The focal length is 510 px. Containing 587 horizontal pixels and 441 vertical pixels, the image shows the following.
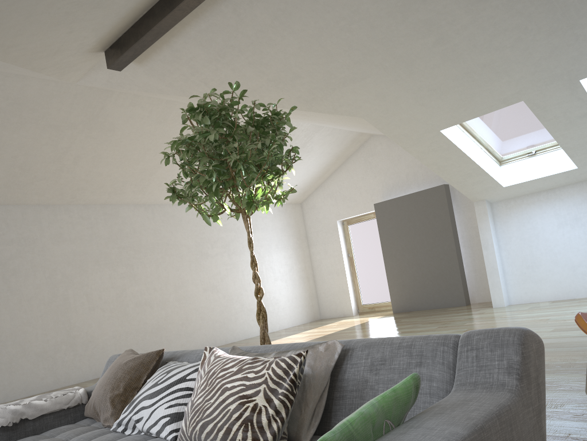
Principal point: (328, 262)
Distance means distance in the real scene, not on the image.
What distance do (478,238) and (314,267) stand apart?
411 cm

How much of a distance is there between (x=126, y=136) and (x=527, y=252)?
6193 millimetres

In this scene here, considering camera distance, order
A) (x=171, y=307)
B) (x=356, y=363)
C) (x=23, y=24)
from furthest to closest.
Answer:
(x=171, y=307), (x=23, y=24), (x=356, y=363)

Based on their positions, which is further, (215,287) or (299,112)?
(215,287)

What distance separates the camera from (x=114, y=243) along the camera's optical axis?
27.9ft

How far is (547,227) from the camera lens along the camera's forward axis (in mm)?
7644

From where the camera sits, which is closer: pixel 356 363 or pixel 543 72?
pixel 356 363

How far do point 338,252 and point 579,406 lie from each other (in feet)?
29.0

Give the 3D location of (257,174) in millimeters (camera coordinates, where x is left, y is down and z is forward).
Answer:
(380, -470, 2725)

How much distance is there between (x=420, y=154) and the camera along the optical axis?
690 cm

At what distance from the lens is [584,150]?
650 centimetres

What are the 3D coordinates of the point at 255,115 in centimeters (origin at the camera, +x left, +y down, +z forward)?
(40, -79, 275)

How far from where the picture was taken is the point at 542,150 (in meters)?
7.20

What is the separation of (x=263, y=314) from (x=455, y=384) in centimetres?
149

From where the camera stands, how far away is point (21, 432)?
8.17ft

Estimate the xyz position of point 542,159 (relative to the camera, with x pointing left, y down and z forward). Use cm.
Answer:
(-303, -146, 723)

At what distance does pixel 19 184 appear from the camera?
281 inches

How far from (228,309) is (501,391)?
29.7 feet

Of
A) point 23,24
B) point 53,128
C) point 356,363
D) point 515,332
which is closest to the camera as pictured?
point 515,332

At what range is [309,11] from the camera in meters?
4.66

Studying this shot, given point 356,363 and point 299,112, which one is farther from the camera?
point 299,112

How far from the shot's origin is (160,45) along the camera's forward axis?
17.2 ft

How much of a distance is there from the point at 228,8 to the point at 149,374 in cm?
367
